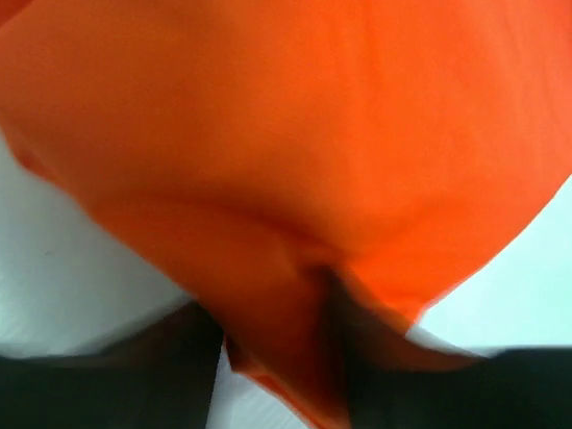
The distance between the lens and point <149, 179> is 115 mm.
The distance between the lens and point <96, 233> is 126 mm.
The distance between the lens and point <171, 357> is 83 mm.
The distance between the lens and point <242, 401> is 161 mm.
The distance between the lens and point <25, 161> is 113 mm.
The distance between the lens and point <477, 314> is 223 mm.
